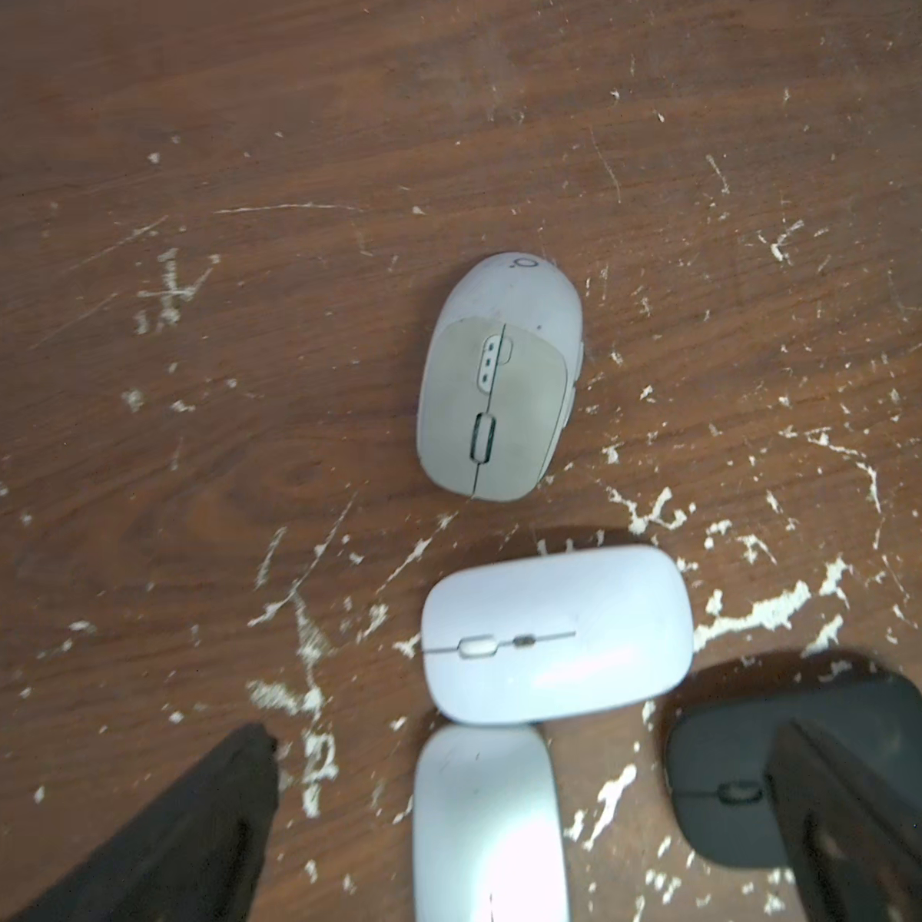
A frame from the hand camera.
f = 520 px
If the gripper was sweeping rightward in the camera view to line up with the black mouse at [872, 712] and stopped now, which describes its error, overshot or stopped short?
stopped short
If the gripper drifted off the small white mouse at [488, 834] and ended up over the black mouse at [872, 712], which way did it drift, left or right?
right
